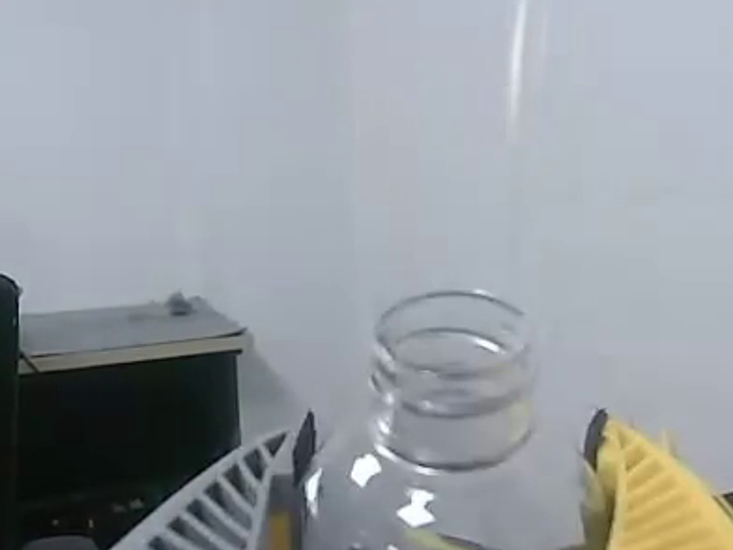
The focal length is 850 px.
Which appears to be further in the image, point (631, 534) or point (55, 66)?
point (55, 66)

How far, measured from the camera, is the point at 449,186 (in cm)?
105.1

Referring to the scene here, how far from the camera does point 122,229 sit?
150.4cm

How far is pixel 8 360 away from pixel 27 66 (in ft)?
3.84

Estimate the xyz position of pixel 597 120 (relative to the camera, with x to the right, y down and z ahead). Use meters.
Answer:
(0.228, -0.153, 0.830)

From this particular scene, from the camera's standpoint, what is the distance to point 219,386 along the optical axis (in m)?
1.53

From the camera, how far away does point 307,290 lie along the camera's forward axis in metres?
1.39

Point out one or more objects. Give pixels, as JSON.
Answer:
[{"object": "clear bottle", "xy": [449, 410]}]

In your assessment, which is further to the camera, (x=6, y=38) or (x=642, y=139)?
(x=6, y=38)

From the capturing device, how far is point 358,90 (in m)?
1.21

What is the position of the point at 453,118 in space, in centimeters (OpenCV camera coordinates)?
(10.6, -19.0, 102.8)

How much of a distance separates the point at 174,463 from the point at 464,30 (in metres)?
0.94

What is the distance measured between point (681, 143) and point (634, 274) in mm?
135

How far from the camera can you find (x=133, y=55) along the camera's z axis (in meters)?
1.44

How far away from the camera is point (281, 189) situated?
139.1 centimetres

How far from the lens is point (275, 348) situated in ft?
4.84

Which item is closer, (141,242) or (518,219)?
(518,219)

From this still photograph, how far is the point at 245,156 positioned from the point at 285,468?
1.34 m
